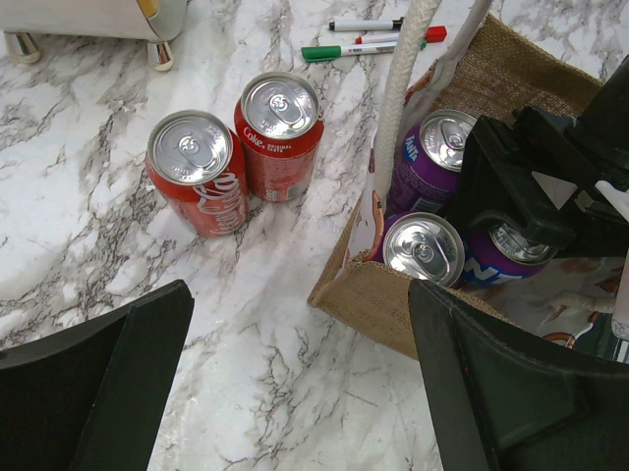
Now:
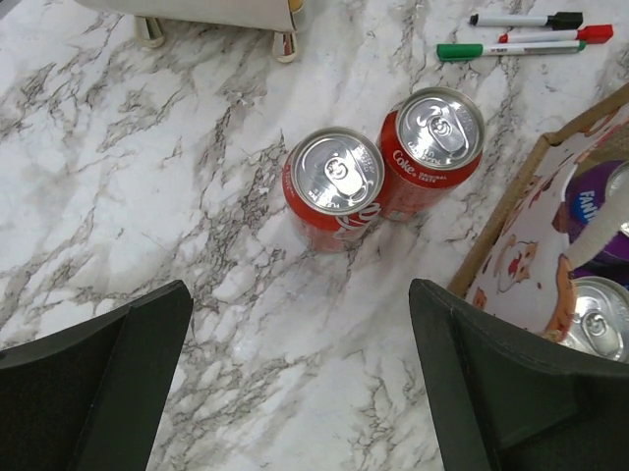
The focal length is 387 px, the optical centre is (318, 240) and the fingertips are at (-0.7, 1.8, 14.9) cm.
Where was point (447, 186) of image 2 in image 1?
[296, 155]
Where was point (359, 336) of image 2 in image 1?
[252, 310]
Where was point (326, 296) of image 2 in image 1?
[218, 278]
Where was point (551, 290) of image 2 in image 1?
[372, 224]
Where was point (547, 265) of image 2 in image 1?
[366, 202]
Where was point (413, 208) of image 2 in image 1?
[280, 184]
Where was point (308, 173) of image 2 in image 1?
[165, 152]
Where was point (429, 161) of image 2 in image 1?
[274, 133]
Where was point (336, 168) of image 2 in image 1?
[189, 145]
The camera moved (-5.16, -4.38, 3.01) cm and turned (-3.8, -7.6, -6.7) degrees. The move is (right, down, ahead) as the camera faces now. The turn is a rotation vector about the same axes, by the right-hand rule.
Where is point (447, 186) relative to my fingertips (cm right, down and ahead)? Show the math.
In image 1: (296, 155)
Lens distortion: small
Corrected for the turn = (296, 155) rotated by (3.8, 7.6, 6.7) degrees = (359, 128)
Disparity in x = 359 - 447 = -88 px
Pixels from centre = 359 - 318 = 41 px
Depth = (focal length × move right - pixels from centre × move ahead) / disparity = (387 × (-5.16) - 41 × 3.01) / (-88) = (-1996.92 - 123.41) / (-88) = -2120.33 / (-88) = 24.1 cm
Right of the camera = (x - centre x) × depth / focal length = (447 - 318) × 24.1 / 387 = 8.0 cm
Down from the camera = (y - centre y) × depth / focal length = (186 - 240) × 24.1 / 387 = -3.4 cm
From the fingertips = (right, down, depth) - fingertips = (8.0, -3.4, 24.1) - (-0.7, 1.8, 14.9) = (8.7, -5.2, 9.2) cm
Would the fingertips close on that exact spot? no
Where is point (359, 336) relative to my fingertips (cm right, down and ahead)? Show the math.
In image 1: (252, 310)
Lens distortion: small
Corrected for the turn = (252, 310) rotated by (3.8, 7.6, 6.7) degrees = (298, 278)
Disparity in x = 298 - 359 = -61 px
Pixels from centre = 298 - 318 = -20 px
Depth = (focal length × move right - pixels from centre × move ahead) / disparity = (387 × (-5.16) - (-20) × 3.01) / (-61) = (-1996.92 - (-60.2)) / (-61) = -1936.72 / (-61) = 31.7 cm
Right of the camera = (x - centre x) × depth / focal length = (359 - 318) × 31.7 / 387 = 3.4 cm
Down from the camera = (y - centre y) × depth / focal length = (336 - 240) × 31.7 / 387 = 7.9 cm
From the fingertips = (right, down, depth) - fingertips = (3.4, 7.9, 31.7) - (-0.7, 1.8, 14.9) = (4.1, 6.1, 16.8) cm
Would the fingertips close on that exact spot? no
